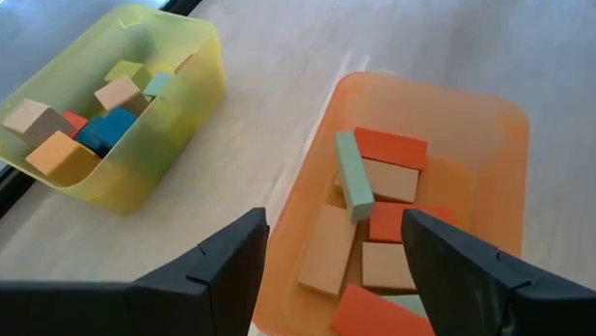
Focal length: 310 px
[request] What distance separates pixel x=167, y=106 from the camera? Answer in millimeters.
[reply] 255
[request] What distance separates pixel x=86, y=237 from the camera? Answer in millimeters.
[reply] 260
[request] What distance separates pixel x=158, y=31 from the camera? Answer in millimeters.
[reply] 318
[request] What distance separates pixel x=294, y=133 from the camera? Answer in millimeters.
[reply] 294
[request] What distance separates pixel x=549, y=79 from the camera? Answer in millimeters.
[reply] 298
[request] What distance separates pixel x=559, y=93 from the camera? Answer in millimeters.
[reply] 289
